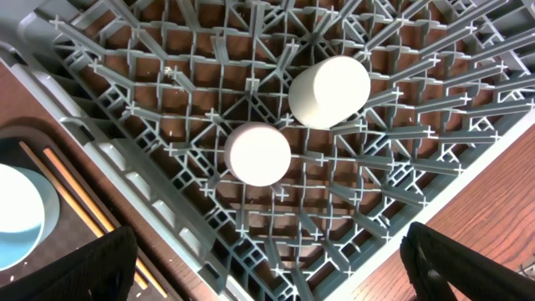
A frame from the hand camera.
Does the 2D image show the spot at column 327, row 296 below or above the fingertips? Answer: Below.
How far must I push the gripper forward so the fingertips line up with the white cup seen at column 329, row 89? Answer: 18.7 centimeters.
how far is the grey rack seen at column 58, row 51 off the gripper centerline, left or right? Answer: Left: 25.3 centimeters.
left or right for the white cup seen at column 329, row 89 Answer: Right.
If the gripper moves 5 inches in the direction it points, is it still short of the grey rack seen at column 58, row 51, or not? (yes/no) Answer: Yes.
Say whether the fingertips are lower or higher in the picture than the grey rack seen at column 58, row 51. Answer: Lower.
